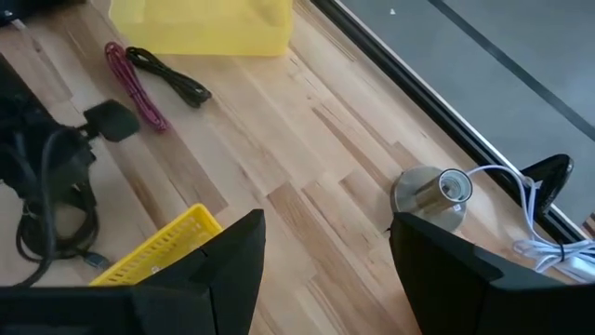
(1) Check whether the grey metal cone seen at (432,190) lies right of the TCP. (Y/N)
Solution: Y.
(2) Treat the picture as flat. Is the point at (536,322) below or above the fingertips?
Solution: Below.
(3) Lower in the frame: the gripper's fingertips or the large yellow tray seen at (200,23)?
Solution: The gripper's fingertips.
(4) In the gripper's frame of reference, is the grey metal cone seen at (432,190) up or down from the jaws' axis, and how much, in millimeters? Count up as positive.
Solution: -95
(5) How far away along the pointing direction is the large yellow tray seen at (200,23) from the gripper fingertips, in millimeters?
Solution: 384
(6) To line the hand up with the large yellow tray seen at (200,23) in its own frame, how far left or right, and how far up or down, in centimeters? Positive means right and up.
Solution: -15.9, 10.1
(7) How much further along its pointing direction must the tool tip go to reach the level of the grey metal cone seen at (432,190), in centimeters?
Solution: 23.6
